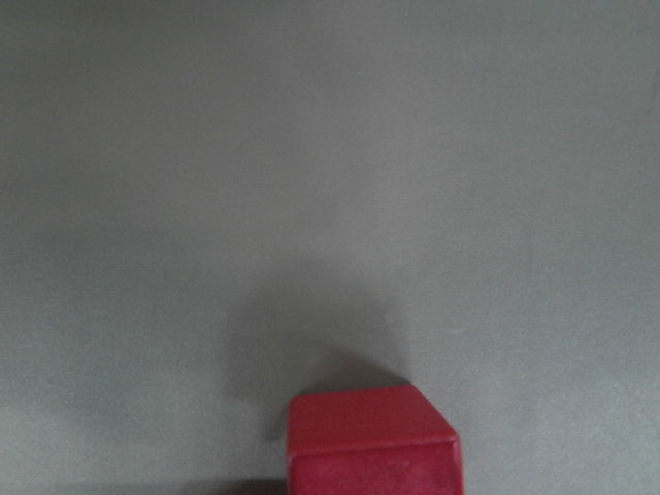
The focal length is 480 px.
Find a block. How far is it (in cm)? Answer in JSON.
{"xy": [372, 440], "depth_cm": 13.5}
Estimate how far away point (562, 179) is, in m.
0.191
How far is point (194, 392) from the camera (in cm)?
18.2
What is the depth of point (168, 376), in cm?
18.1
